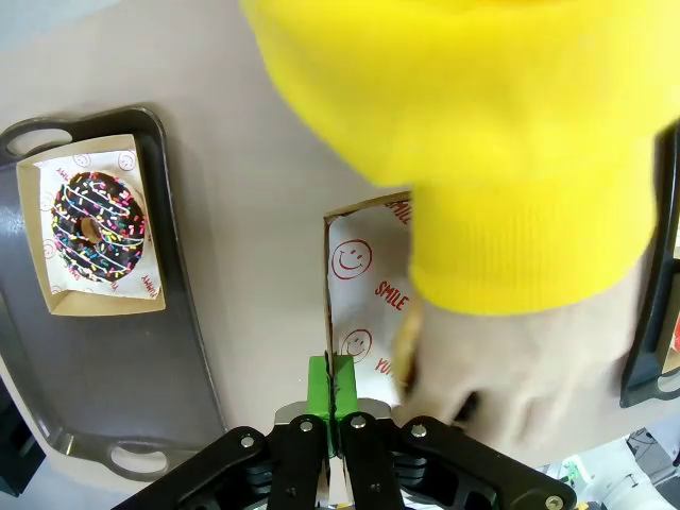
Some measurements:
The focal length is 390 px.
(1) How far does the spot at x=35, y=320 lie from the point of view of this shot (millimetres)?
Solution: 330mm
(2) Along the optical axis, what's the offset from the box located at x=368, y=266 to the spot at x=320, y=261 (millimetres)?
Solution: 173mm
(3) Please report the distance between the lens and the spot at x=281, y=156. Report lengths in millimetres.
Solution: 295mm
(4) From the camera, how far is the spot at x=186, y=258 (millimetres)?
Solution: 319mm
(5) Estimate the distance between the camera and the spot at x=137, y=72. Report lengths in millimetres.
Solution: 263mm
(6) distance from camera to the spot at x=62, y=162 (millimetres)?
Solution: 258mm
